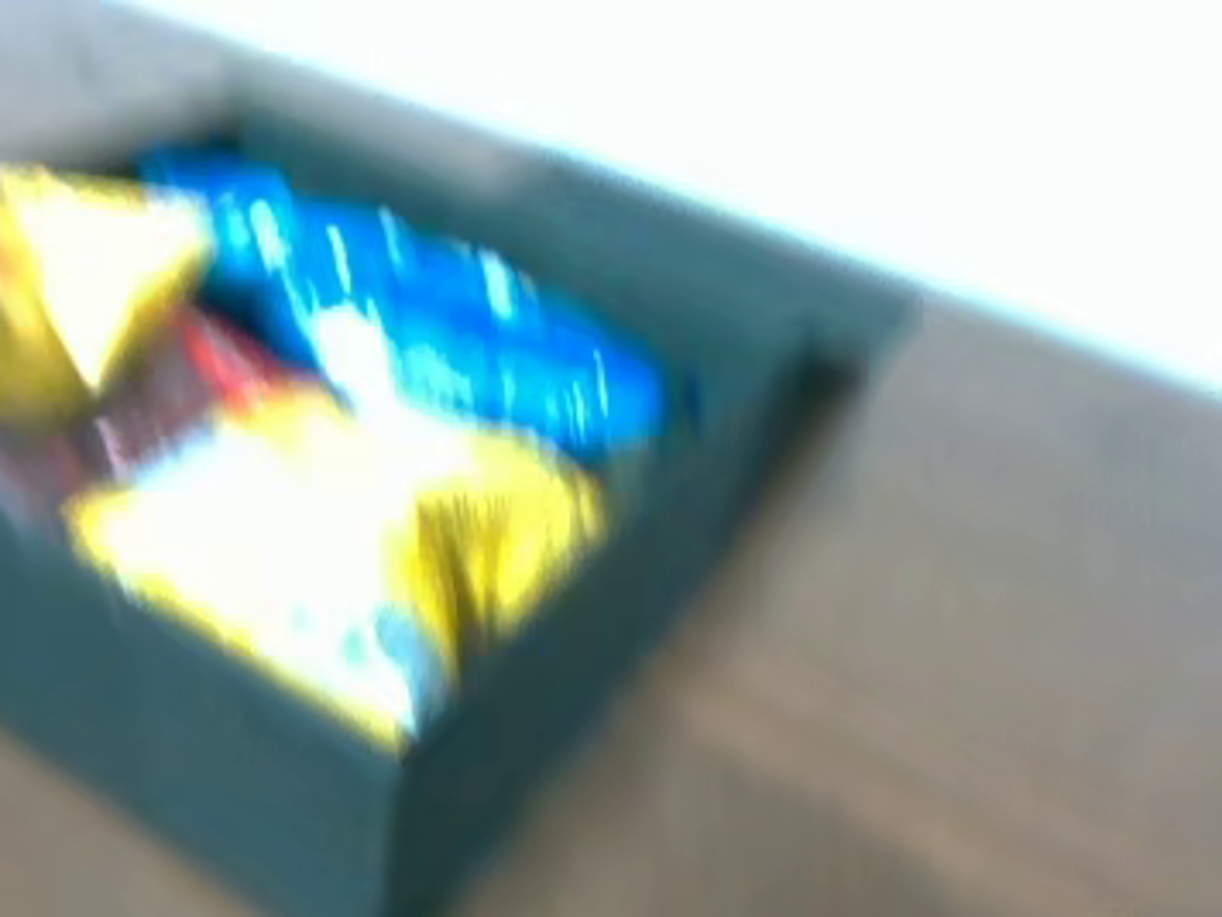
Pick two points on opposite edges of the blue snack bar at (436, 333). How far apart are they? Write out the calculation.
Physical size ≈ 13.5 cm
Endpoints: (217, 247), (664, 423)
Size in pixels = √((664 - 217)² + (423 - 247)²) = 480 px
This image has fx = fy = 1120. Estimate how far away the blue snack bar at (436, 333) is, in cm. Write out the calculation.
Distance = focal length · physical size / size in pixels = 1120 · 13.5 / 480 = 31.5 cm
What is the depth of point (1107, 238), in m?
0.493
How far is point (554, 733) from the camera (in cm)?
25.8
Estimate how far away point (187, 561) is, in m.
0.231
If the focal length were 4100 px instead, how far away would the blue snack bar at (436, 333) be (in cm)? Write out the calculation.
Distance = focal length · physical size / size in pixels = 4100 · 13.5 / 480 = 115.3 cm
